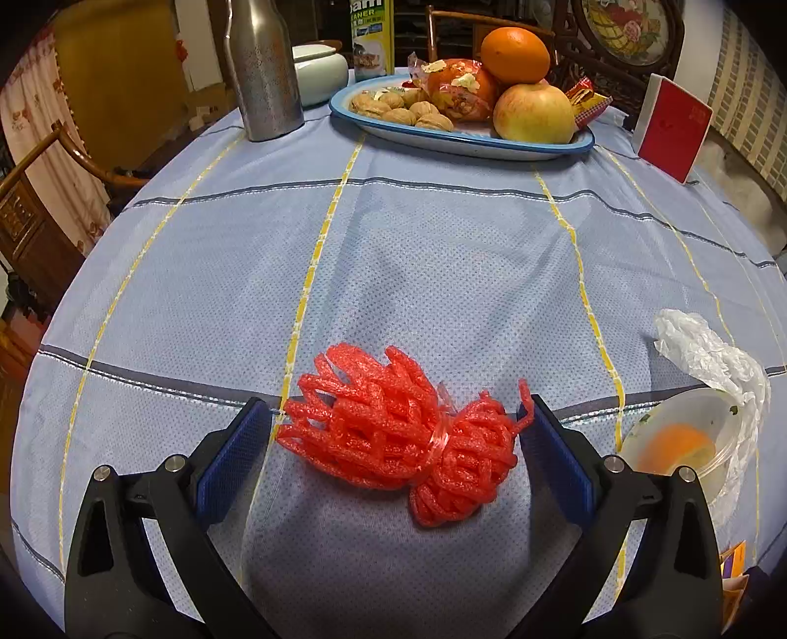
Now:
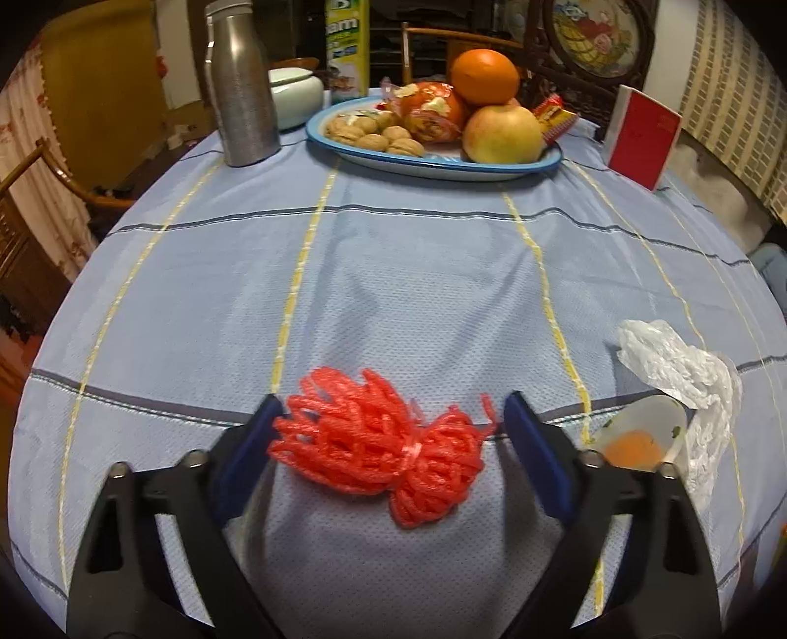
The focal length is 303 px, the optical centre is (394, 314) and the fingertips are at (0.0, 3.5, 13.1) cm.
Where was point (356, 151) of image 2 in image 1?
[382, 124]
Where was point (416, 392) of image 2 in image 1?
[444, 375]
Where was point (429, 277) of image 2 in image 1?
[459, 253]
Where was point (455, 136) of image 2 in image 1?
[485, 114]
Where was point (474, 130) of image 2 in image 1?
[505, 108]
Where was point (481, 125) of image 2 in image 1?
[512, 102]
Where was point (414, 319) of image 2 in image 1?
[444, 296]
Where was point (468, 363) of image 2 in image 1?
[501, 346]
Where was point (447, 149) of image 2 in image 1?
[476, 127]
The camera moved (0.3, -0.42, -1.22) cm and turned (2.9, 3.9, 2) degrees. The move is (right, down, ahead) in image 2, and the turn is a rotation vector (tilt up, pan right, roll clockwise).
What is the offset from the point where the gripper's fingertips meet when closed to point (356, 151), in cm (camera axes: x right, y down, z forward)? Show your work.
Match in image 1: (382, 124)
Lens distortion: too large to triangulate
Estimated depth ≈ 24.0 cm
Right of the camera ≈ -3.4 cm
Down from the camera ≈ -14.5 cm
Offset = (right, down, depth) − fingertips = (-3.4, -14.5, 24.0) − (0.0, 3.5, 13.1) = (-3.4, -18.0, 10.9) cm
Would closing now pinch that exact spot? no
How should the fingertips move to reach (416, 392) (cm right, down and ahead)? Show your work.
Match in image 1: (444, 375)
Lens distortion: small
Corrected for the turn = (444, 375) rotated by (-2.9, -3.9, -2) degrees = (426, 389)
Shift in x = 426 − 416 = 10 px
Pixels from centre = 426 − 394 = 32 px
Depth = (focal length × move right − pixels from centre × move ahead) / shift = (303 × 0.3 − 32 × (-1.22)) / 10 = (90.9 − (-39.04)) / 10 = 129.94 / 10 = 13.0 cm
Right of the camera = (x − centre x) × depth / focal length = (416 − 394) × 13.0 / 303 = 0.9 cm
Down from the camera = (y − centre y) × depth / focal length = (392 − 314) × 13.0 / 303 = 3.3 cm
Offset = (right, down, depth) − fingertips = (0.9, 3.3, 13.0) − (0.0, 3.5, 13.1) = (0.9, -0.2, -0.1) cm
Would closing now pinch that exact spot? yes
